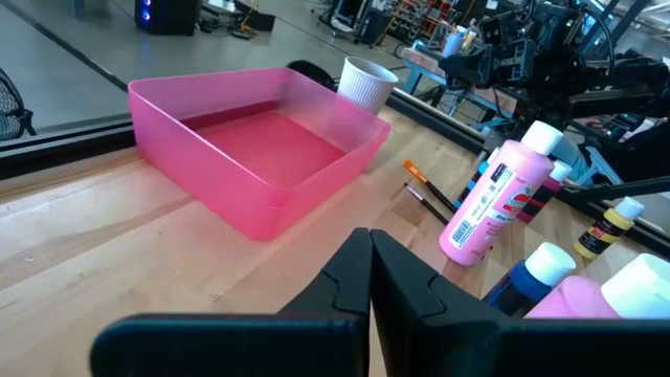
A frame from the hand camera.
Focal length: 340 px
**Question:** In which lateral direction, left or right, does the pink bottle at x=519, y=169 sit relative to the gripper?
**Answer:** right

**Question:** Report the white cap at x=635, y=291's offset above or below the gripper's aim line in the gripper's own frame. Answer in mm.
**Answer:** down by 25 mm

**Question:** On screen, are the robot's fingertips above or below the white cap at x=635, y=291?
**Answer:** above

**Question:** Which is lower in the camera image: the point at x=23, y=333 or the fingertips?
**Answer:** the point at x=23, y=333

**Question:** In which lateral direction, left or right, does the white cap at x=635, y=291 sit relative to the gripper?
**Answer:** right

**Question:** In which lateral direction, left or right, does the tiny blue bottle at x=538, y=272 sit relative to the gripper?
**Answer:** right

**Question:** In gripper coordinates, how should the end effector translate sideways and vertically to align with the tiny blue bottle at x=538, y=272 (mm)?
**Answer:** right by 142 mm, down by 89 mm

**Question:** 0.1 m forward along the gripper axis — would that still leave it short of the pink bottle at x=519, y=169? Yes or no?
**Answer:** yes

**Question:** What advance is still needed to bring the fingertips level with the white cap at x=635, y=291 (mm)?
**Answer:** about 12 mm

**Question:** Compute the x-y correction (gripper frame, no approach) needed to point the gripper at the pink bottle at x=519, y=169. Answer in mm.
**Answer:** right by 157 mm, down by 31 mm

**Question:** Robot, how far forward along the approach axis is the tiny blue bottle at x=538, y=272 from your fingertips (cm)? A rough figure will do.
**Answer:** about 12 cm

